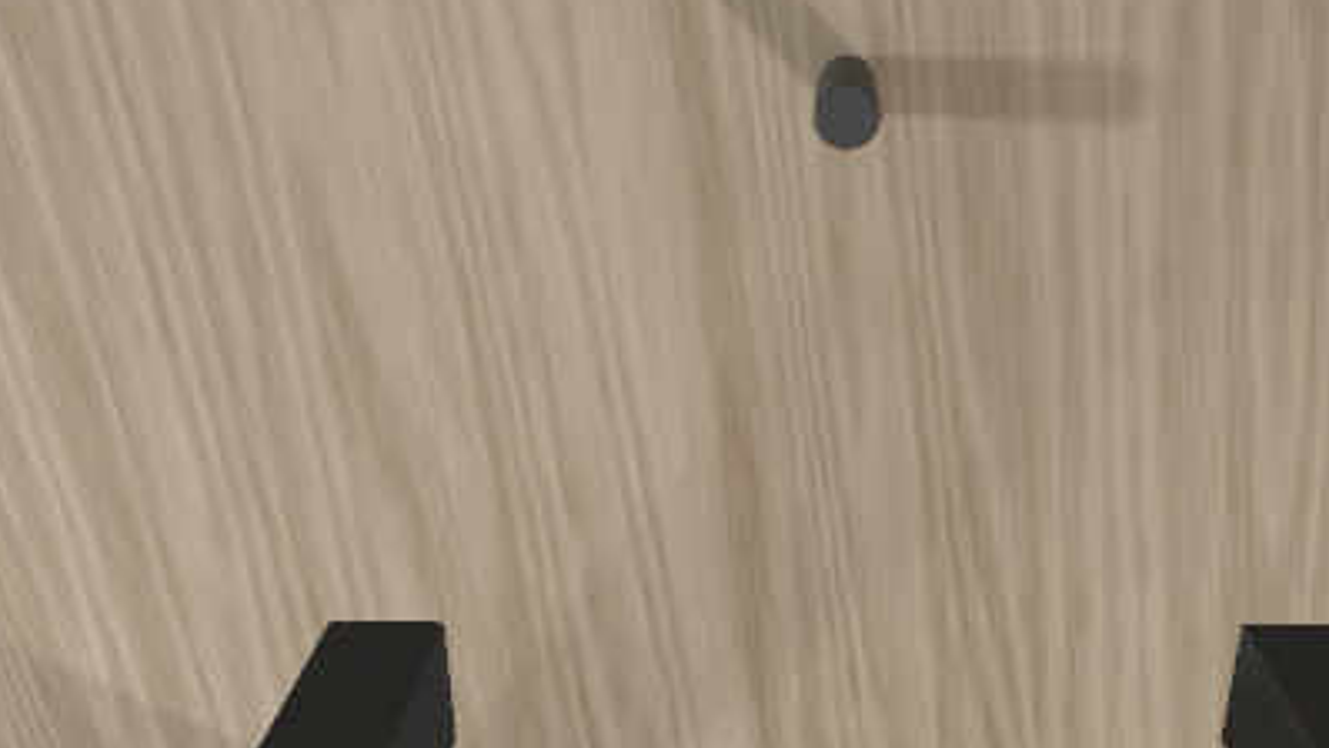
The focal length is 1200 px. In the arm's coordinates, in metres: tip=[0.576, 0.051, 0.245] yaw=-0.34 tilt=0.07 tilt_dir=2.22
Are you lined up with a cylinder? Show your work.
Cylinder: at (846, 105)
Where the gripper would land: (843, 157)
Error right in the picture ≈ -0.001 m
Error up in the picture ≈ 0.032 m
Picture right, in the arm's axes = (cos(yaw), sin(yaw)) = (cos(-0.34), sin(-0.34)) = (0.943, -0.333)
Picture up, in the arm's axes = (-sin(yaw), cos(yaw)) = (0.333, 0.943)
Move = error right * picture right + error up * picture up = -0.001 * (0.943, -0.333) + 0.032 * (0.333, 0.943) = (0.010, 0.031) m
New position = tip + move = (0.576, 0.051) + (0.010, 0.031) = (0.586, 0.082) m
Length of the move = sqrt(0.010^2 + 0.031^2) = 0.033 m
Lined up (within 0.02 m)? 0.033 >= 0.02, so no
